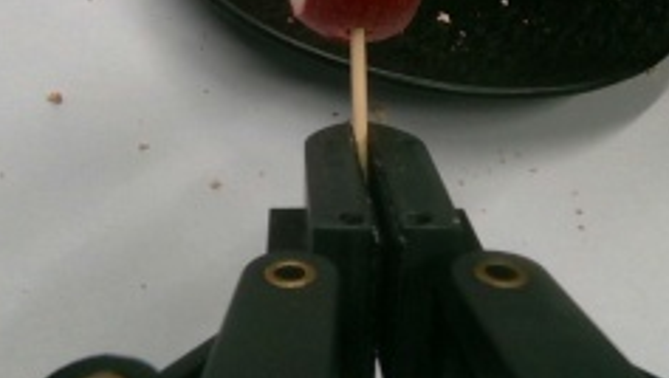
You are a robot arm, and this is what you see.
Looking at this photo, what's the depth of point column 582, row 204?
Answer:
0.183 meters
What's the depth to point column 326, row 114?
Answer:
0.187 meters
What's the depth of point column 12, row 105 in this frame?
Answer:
0.169 meters
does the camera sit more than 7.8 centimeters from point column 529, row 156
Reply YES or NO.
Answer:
YES
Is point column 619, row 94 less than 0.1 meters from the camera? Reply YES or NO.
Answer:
NO
